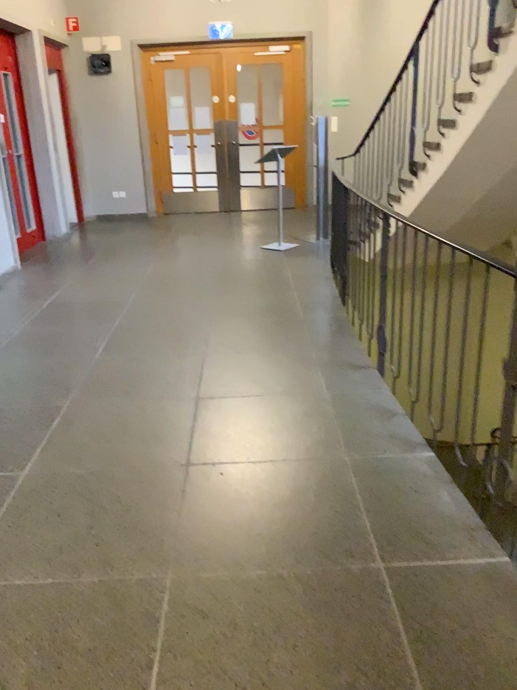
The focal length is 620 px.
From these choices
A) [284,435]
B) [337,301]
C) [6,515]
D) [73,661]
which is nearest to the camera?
[73,661]

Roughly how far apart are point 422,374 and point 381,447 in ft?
1.28

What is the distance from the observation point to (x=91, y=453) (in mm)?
2799

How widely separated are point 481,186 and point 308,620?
3.75 metres

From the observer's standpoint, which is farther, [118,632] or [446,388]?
[446,388]

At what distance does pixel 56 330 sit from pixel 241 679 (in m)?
3.27

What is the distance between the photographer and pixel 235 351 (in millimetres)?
3964

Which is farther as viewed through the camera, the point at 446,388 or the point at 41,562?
the point at 446,388

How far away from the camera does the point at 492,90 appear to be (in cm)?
365

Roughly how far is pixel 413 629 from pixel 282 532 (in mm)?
581

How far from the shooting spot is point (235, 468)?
265 centimetres

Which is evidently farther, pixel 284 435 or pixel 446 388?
pixel 284 435

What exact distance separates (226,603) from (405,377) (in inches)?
63.8

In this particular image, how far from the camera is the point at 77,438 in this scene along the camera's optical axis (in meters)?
2.93

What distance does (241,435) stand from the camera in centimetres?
292

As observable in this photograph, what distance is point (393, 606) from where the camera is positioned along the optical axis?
187cm

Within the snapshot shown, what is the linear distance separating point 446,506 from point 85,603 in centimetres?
131

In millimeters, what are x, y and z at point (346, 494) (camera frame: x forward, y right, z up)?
(2438, 343, -583)

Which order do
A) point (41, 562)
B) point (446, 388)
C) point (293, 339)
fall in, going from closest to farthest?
point (41, 562) → point (446, 388) → point (293, 339)

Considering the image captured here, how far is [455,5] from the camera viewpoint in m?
4.17

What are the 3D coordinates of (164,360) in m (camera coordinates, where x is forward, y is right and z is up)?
(3.86, -0.58, -0.09)

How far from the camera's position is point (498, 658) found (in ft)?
5.53

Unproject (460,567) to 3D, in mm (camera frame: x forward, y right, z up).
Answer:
(2023, 652, -718)
